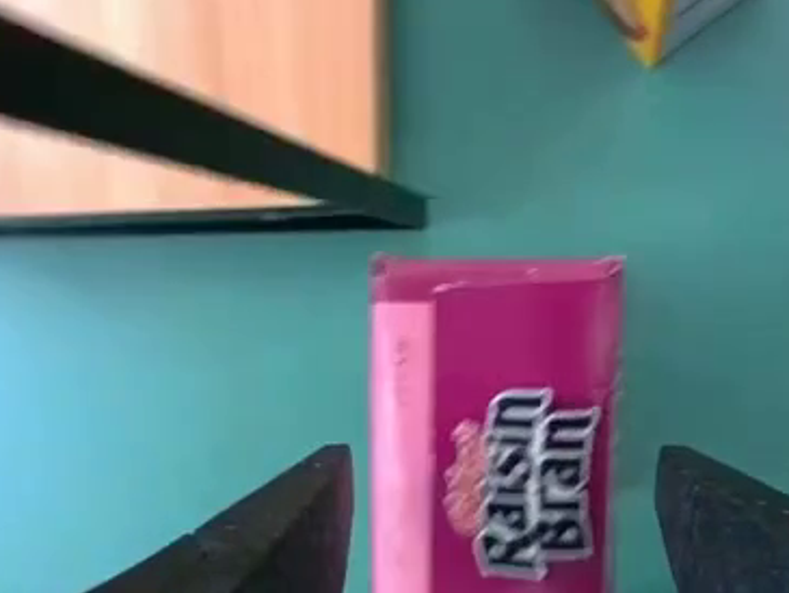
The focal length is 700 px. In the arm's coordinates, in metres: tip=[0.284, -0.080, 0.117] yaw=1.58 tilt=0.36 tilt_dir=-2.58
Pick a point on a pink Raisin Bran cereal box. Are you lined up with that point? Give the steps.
Pink Raisin Bran cereal box: at (498, 459)
Where the gripper would land: (508, 475)
Error right in the picture: about -0.001 m
Error up in the picture: about 0.002 m
Picture right, in the arm's axes = (cos(yaw), sin(yaw)) = (cos(1.58), sin(1.58)) = (-0.009, 1.000)
Picture up, in the arm's axes = (-sin(yaw), cos(yaw)) = (-1.000, -0.009)
Move = error right * picture right + error up * picture up = -0.001 * (-0.009, 1.000) + 0.002 * (-1.000, -0.009) = (-0.002, -0.001) m
Goal = tip + move = (0.284, -0.080) + (-0.002, -0.001) = (0.282, -0.081) m
Length of the move = sqrt((-0.002)^2 + (-0.001)^2) = 0.002 m
Lined up (within 0.02 m)? 0.002 < 0.02, so yes
